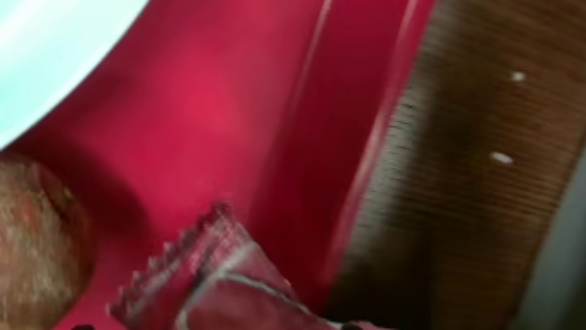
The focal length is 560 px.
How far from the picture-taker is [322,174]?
0.120 metres

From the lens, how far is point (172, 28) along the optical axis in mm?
107

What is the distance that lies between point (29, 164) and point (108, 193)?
27 millimetres

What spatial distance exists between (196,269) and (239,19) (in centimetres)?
5.1

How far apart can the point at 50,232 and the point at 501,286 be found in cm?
13.3

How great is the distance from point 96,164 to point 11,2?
0.035 meters

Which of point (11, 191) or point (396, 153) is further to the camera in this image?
point (396, 153)

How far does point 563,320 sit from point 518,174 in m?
0.043

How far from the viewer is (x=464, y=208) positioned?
15.4cm

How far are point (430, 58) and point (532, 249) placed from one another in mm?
70

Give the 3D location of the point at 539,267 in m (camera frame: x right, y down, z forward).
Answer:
(0.071, 0.030, 0.171)

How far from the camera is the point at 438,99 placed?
0.459 feet

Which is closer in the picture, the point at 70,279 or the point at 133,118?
the point at 70,279

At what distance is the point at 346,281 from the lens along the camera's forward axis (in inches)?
5.72

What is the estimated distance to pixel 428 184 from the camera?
0.147 meters

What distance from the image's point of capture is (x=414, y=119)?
139 mm

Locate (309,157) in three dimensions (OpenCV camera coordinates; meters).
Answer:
(0.003, -0.002, 0.121)

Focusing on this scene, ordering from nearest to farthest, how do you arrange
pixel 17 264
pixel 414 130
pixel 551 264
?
pixel 17 264 < pixel 414 130 < pixel 551 264

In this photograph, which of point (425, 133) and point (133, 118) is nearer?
point (133, 118)

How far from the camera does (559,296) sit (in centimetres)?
16.5

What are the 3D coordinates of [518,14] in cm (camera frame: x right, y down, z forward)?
(5.4, -3.7, 14.2)

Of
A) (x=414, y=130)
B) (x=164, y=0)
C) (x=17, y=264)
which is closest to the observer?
(x=17, y=264)

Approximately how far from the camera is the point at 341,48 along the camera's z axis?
0.118 meters
